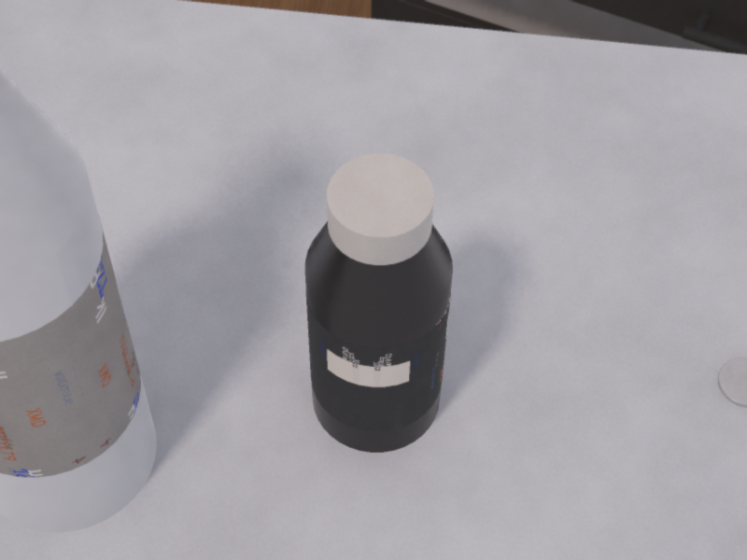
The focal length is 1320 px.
The bottle seen at x=377, y=305 is at a depth of 38.0 centimetres.
The scene depth at the point at x=711, y=22 is 114.0 centimetres.
Out of the point at x=429, y=420 and the point at x=326, y=287, closest to the camera is the point at x=326, y=287.
The point at x=211, y=553 has a depth from the camera of 42.6 centimetres.
The distance of the bottle seen at x=377, y=305 from the point at x=127, y=379 is about 8.0 centimetres.
